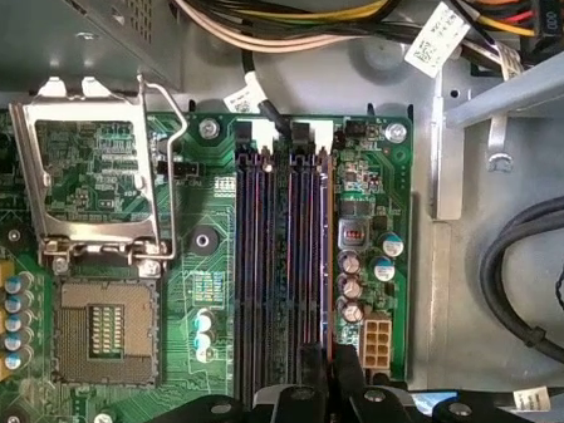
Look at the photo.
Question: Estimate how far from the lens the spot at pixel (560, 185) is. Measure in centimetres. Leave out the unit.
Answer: 20.3

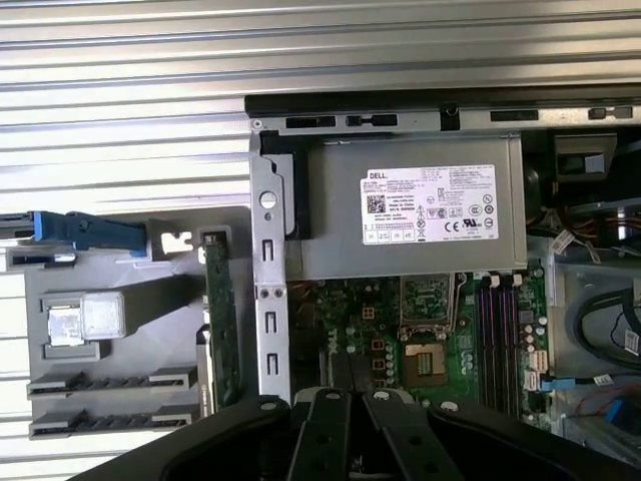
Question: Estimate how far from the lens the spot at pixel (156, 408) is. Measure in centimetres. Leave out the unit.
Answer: 37.1

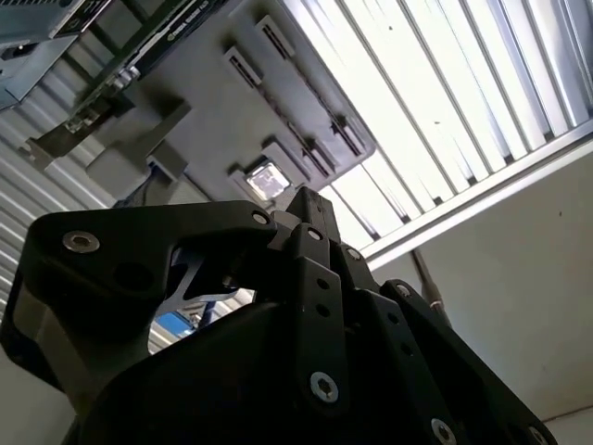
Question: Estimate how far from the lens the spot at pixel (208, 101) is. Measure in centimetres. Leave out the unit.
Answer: 33.7

